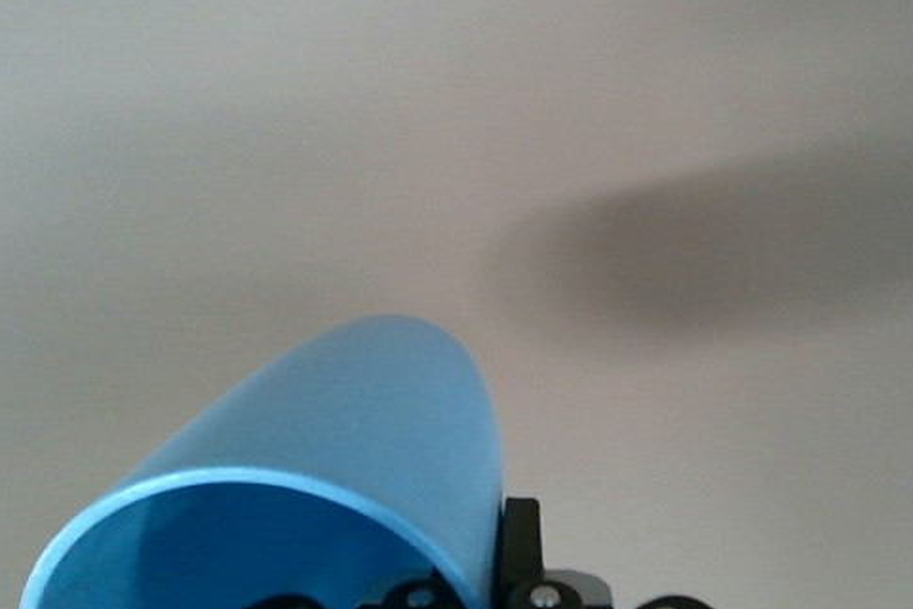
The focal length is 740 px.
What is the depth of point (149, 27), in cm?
28.2
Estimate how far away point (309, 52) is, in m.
0.280
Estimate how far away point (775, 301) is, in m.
0.307
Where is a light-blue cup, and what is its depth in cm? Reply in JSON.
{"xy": [337, 476], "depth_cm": 11.6}
